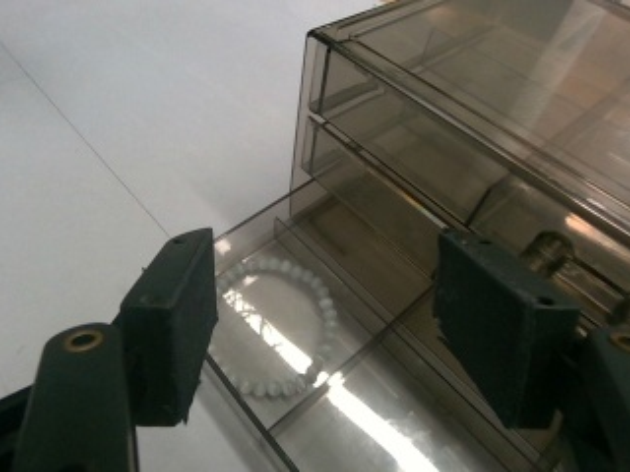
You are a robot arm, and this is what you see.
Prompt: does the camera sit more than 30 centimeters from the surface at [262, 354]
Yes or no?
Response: no

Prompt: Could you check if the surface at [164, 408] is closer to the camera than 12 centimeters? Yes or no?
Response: yes

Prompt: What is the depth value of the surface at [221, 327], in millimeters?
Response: 190 millimeters, roughly.

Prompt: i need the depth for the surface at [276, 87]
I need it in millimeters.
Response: Roughly 305 millimeters from the viewpoint.

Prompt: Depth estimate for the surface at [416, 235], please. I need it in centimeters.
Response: About 16.6 centimeters from the camera.

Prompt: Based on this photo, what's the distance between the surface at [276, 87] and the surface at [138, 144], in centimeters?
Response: That's roughly 10.7 centimeters.

